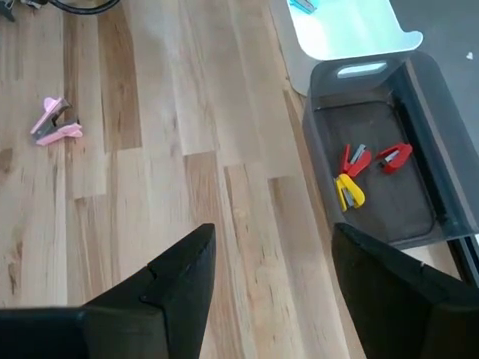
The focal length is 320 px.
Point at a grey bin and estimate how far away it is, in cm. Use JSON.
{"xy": [432, 204], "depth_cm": 36.5}
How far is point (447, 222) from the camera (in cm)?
34.8
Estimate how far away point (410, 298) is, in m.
0.064
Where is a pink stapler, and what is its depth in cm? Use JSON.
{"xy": [49, 130], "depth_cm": 36.0}
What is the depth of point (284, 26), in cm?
38.4
